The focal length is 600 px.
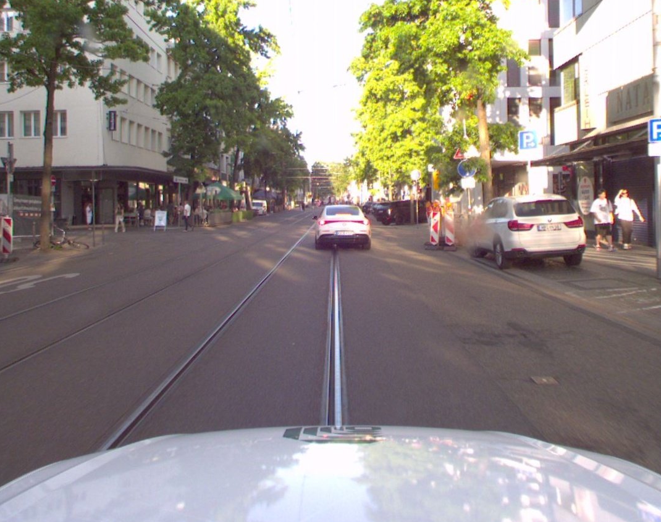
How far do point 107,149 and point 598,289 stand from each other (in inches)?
1269

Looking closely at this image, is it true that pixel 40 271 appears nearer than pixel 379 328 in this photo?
No

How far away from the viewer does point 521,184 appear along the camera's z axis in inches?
1552

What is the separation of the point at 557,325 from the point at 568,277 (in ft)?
17.0

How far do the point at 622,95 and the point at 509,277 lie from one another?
9141mm

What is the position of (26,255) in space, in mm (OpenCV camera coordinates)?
(-9646, -213, 18950)

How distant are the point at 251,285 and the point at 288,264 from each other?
3947 millimetres

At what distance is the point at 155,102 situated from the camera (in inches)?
1800

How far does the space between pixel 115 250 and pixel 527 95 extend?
83.1ft

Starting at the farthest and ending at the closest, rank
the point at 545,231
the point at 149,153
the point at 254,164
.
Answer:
the point at 254,164, the point at 149,153, the point at 545,231

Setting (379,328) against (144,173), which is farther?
(144,173)

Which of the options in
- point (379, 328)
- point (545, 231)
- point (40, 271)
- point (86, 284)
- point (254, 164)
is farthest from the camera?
point (254, 164)

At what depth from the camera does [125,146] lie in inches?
1543

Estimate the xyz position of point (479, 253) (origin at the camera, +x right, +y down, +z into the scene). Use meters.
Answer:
(4.26, -0.28, 17.36)

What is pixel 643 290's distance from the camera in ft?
33.8

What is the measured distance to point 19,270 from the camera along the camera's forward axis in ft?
49.8

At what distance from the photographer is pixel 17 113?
3524 cm

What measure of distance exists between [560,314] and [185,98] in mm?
33699

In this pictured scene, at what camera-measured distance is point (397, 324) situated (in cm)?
757

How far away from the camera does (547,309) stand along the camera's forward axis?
347 inches

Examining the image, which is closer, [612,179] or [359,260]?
[359,260]

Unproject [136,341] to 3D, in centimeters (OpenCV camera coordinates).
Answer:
(-217, 86, 678)

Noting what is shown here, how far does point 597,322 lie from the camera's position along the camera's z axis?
25.9ft
